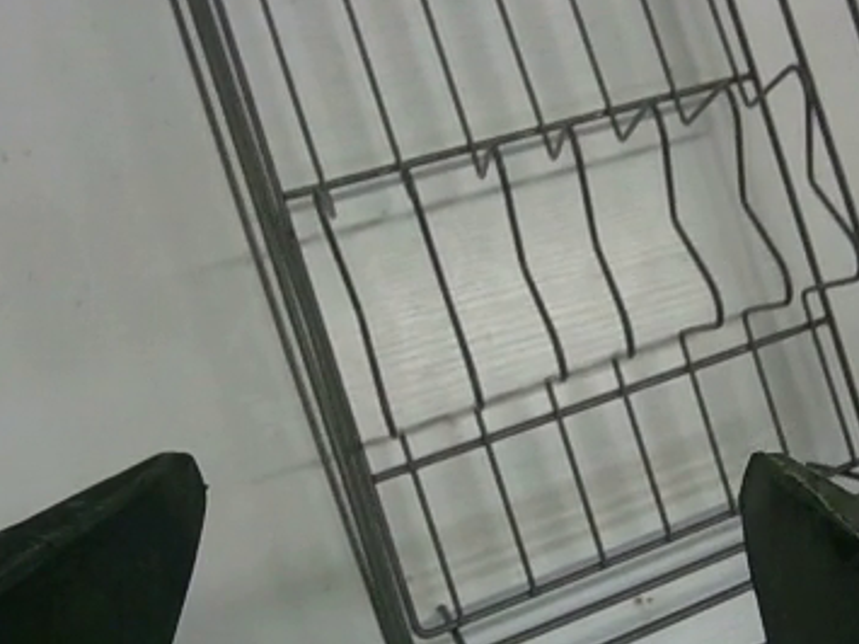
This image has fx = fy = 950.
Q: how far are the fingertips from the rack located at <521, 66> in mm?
279

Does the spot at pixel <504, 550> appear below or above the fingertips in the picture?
below

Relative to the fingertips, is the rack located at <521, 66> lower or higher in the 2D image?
higher

